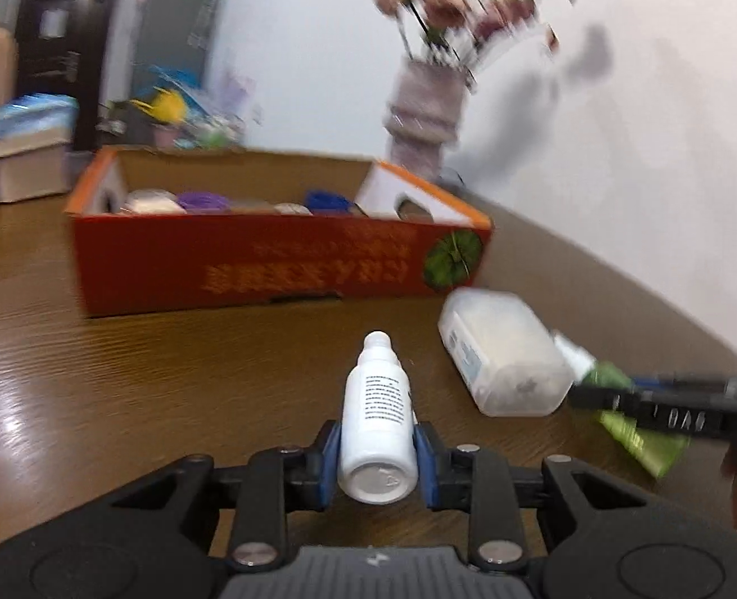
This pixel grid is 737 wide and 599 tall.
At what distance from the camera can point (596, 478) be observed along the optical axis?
0.262ft

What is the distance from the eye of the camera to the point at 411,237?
1.040 ft

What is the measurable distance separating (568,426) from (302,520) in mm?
178

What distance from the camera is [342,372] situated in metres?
0.243

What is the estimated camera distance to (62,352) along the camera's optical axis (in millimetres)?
197

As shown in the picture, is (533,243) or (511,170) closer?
(533,243)

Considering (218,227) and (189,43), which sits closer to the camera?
(218,227)

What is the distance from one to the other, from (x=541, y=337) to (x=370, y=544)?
0.561ft

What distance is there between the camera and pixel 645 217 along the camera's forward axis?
58.9cm

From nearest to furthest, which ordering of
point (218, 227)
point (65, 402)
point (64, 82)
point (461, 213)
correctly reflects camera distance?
point (65, 402)
point (218, 227)
point (461, 213)
point (64, 82)

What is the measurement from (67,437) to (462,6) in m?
0.606

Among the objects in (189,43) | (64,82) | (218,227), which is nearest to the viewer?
(218,227)

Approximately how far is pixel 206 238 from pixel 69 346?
0.109m

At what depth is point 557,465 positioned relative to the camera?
0.288 feet

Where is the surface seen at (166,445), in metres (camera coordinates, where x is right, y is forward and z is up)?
(-0.093, 0.167, -0.065)

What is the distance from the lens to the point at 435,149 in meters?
0.709

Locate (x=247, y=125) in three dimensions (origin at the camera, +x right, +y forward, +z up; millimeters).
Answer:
(-612, 1933, 885)

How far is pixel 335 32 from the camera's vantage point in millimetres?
1281

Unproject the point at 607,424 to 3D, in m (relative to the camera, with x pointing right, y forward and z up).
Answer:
(0.159, 0.237, -0.081)

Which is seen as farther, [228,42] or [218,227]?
[228,42]

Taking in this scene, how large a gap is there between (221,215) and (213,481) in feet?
0.606

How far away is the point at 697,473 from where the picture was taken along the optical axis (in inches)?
8.34

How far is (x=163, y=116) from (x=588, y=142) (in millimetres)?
2426
